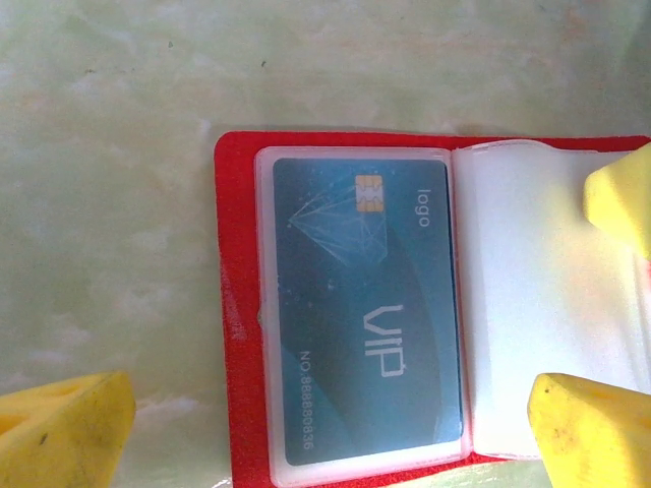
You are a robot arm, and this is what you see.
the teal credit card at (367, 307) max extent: 3.4in.
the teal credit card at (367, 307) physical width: 2.1in.
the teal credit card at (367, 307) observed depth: 4.6in.
